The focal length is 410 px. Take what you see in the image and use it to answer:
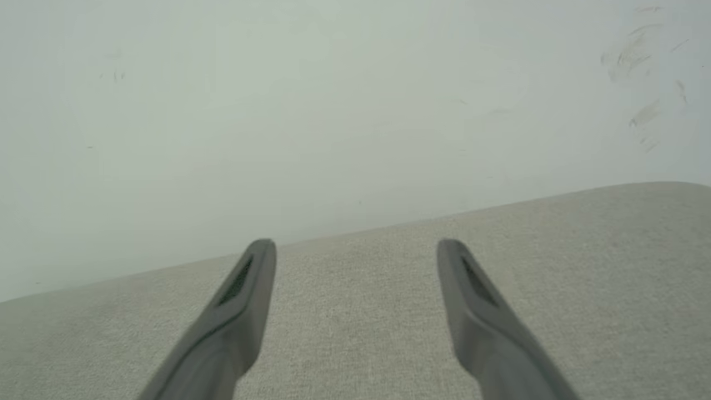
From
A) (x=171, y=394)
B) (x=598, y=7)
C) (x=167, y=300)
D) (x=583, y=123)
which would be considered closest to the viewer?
(x=171, y=394)

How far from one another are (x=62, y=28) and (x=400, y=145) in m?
0.54

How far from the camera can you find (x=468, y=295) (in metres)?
0.09

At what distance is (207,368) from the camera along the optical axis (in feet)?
0.23

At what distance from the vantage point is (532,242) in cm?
38.6

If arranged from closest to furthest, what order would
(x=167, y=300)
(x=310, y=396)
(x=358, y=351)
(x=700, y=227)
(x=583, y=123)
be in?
1. (x=310, y=396)
2. (x=358, y=351)
3. (x=700, y=227)
4. (x=167, y=300)
5. (x=583, y=123)

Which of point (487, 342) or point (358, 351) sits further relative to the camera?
point (358, 351)

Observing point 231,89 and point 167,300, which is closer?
point 167,300

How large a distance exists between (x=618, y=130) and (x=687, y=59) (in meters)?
0.12

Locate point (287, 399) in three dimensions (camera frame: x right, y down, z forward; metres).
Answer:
(-0.047, 0.138, 0.270)

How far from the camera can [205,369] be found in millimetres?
70

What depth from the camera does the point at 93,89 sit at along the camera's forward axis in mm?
635

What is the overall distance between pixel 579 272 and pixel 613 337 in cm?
7.4

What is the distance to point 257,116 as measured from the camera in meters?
0.64

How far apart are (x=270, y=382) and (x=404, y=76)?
0.46m

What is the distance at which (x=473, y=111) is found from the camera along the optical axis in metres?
0.61

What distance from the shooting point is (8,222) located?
2.437 ft

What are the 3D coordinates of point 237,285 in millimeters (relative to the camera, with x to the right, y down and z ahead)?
(-27, 20, 91)

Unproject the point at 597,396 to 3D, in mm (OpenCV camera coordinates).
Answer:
(142, 115, 228)

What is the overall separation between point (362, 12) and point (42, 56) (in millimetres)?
495

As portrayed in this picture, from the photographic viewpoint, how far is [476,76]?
594mm

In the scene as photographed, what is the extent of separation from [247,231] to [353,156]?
23.3 centimetres

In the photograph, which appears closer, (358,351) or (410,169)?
(358,351)
